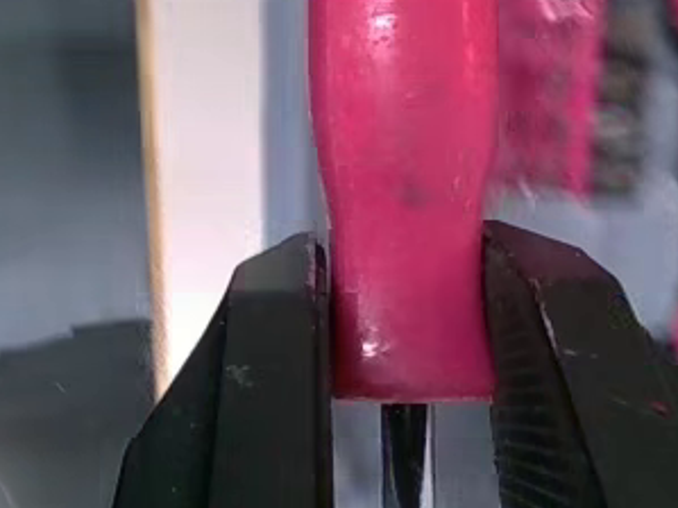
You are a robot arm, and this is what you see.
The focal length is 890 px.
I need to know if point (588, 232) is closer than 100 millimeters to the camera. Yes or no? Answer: no
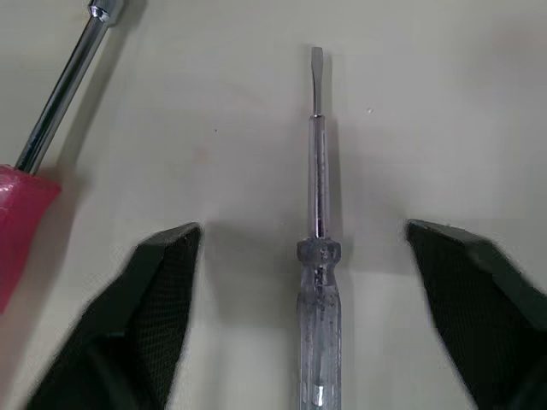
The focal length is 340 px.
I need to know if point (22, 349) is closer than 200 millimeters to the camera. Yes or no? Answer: yes
